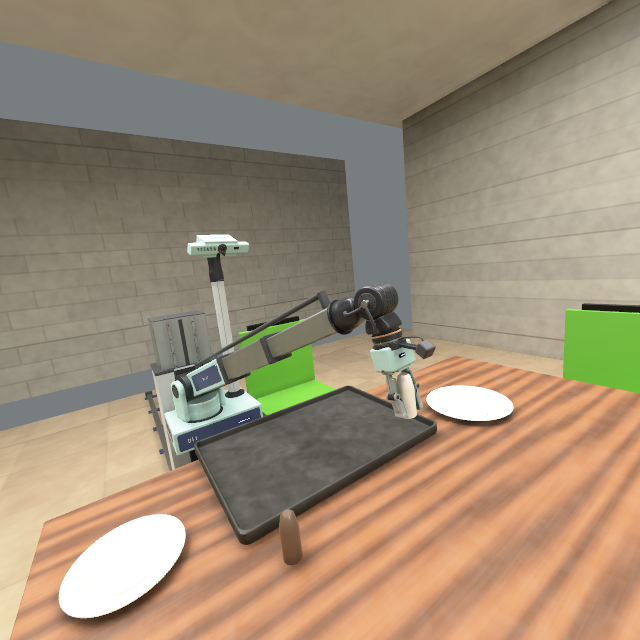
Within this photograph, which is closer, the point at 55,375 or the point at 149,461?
the point at 149,461

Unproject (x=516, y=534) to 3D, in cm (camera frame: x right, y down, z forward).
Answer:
(35.5, 38.8, 55.9)

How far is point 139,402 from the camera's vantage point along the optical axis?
3.39 meters

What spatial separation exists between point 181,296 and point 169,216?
3.917ft

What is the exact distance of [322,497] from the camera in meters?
0.68

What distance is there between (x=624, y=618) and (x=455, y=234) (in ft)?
13.99

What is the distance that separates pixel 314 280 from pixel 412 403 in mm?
5568

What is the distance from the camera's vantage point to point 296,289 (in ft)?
19.34

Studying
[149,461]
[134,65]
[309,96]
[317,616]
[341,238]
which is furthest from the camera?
[341,238]

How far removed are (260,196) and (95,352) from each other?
3.48m

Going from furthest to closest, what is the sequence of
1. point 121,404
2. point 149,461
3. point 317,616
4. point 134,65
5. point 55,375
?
1. point 55,375
2. point 121,404
3. point 134,65
4. point 149,461
5. point 317,616

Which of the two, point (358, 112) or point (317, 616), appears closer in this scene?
point (317, 616)

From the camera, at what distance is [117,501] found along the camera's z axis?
2.458 ft

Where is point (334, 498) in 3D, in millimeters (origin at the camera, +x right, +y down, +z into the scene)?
(32, 398, 688)

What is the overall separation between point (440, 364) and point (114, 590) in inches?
51.98

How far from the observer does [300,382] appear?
2.10 metres

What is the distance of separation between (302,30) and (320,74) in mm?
654

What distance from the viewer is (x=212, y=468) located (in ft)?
2.71

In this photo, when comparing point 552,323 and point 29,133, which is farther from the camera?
point 29,133

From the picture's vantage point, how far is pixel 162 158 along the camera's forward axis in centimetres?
447.6

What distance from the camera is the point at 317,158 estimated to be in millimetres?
5887

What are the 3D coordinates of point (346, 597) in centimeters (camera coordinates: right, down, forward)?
(4.1, 43.3, 48.3)

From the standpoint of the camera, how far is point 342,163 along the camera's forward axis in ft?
20.39
